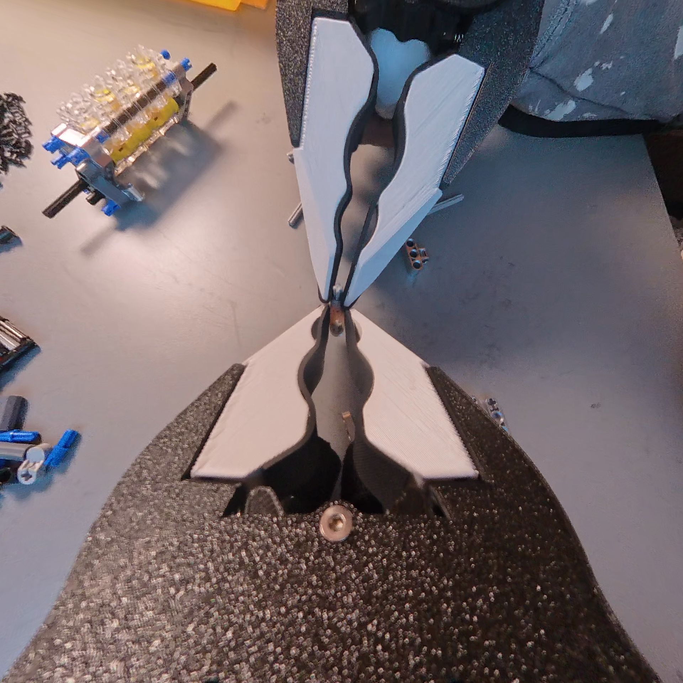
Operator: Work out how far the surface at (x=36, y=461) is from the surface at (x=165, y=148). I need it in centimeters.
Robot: About 20.0 cm.
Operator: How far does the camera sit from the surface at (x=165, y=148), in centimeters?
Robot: 19.7 cm, roughly.
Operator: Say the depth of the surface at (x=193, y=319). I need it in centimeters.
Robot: Depth: 16.2 cm.
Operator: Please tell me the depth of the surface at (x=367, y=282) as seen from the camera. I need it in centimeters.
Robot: Maybe 14.0 cm.
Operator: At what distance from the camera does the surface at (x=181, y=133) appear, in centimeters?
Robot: Roughly 20.2 cm from the viewpoint.
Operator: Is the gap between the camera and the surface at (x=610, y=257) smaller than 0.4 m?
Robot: yes
